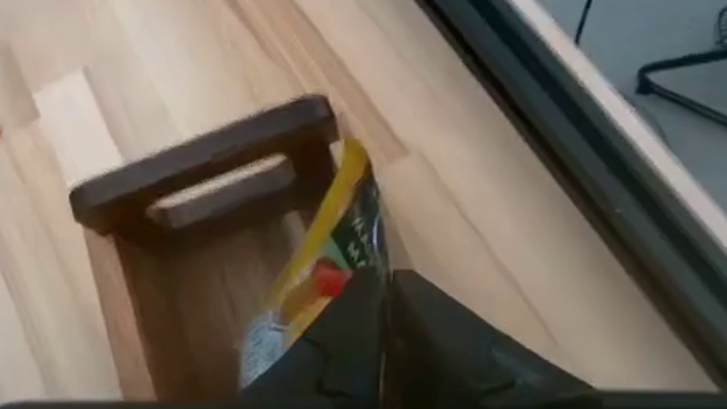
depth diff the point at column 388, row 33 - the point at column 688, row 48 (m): -0.941
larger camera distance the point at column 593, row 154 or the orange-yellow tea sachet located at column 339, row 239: point at column 593, row 154
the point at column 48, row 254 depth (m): 0.187
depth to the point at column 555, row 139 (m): 0.184
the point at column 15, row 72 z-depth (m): 0.212
